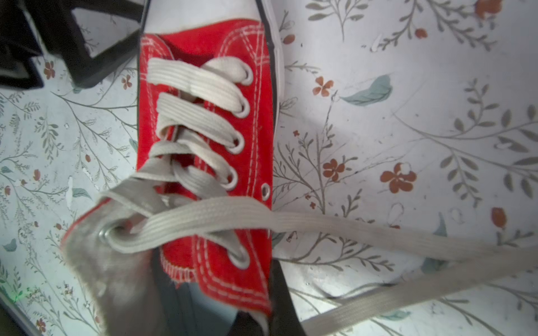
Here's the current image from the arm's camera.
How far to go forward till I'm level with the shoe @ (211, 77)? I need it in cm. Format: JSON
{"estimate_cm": 2.5}
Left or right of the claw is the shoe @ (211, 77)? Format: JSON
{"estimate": "left"}
